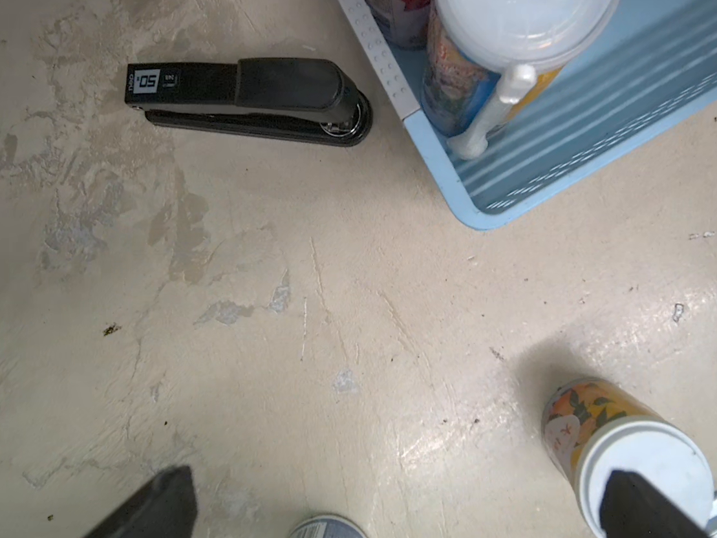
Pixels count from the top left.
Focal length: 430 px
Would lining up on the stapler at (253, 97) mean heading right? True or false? false
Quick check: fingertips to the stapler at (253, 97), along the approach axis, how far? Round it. 19 cm
